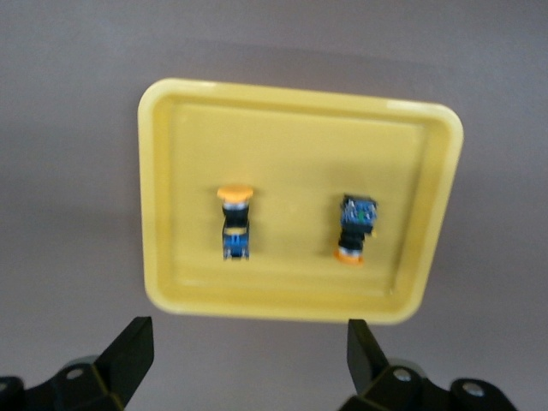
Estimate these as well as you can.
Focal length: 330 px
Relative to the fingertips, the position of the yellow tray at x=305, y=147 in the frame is higher.
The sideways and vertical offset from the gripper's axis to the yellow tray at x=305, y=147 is 4 cm to the right and 10 cm up.
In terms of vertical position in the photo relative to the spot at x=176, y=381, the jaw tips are further up.
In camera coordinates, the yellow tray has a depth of 37 cm.
